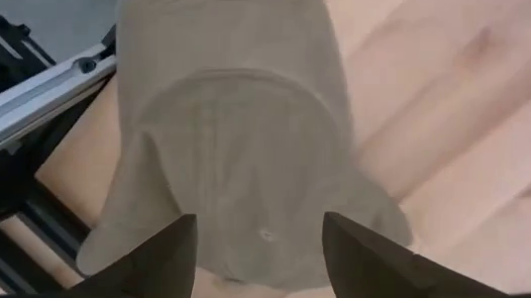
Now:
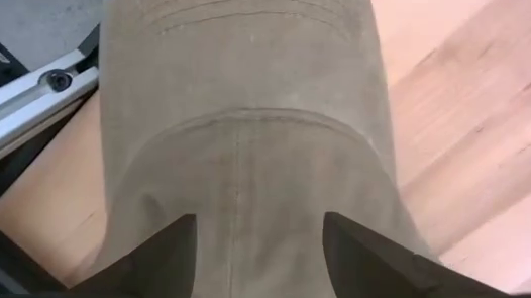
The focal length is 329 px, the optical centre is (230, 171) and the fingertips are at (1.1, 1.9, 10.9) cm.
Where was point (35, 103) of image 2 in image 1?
[69, 81]
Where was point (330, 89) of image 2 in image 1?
[279, 54]
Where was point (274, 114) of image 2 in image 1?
[232, 73]
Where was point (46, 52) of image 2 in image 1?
[79, 47]
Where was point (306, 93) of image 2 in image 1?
[258, 57]
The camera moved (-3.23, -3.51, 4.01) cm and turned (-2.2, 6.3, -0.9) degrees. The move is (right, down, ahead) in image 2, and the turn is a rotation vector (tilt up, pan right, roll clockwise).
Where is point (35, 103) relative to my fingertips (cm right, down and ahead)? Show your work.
Match in image 1: (69, 81)
Lens distortion: small
With the camera's turn undone = (69, 81) rotated by (2.2, -6.3, 0.9) degrees = (21, 58)
Shift in y = 58 - 103 = -45 px
Pixels from centre = 58 - 171 = -113 px
Depth = (focal length * move down - pixels from centre * move ahead) / shift = (329 * (-3.51) - (-113) * 4.01) / (-45) = (-1154.79 - (-453.13)) / (-45) = -701.66 / (-45) = 15.6 cm
Right of the camera = (x - centre x) * depth / focal length = (35 - 230) * 15.6 / 329 = -9.2 cm
Down from the camera = (y - centre y) * depth / focal length = (103 - 171) * 15.6 / 329 = -3.2 cm
From the fingertips = (right, down, depth) - fingertips = (-9.2, -3.2, 15.6) - (1.1, 1.9, 10.9) = (-10.3, -5.1, 4.7) cm
Is that point where the fingertips would close? no
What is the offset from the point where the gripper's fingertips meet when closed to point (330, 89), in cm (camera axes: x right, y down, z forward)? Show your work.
Match in image 1: (279, 54)
Lens distortion: small
With the camera's turn undone = (279, 54) rotated by (2.2, -6.3, 0.9) degrees = (245, 41)
Shift in x = 245 - 330 = -85 px
Pixels from centre = 245 - 230 = 15 px
Depth = (focal length * move right - pixels from centre * move ahead) / shift = (329 * (-3.23) - 15 * 4.01) / (-85) = (-1062.67 - 60.15) / (-85) = -1122.82 / (-85) = 13.2 cm
Right of the camera = (x - centre x) * depth / focal length = (330 - 230) * 13.2 / 329 = 4.0 cm
Down from the camera = (y - centre y) * depth / focal length = (89 - 171) * 13.2 / 329 = -3.3 cm
From the fingertips = (right, down, depth) - fingertips = (4.0, -3.3, 13.2) - (1.1, 1.9, 10.9) = (2.9, -5.2, 2.3) cm
Is that point where the fingertips would close? no
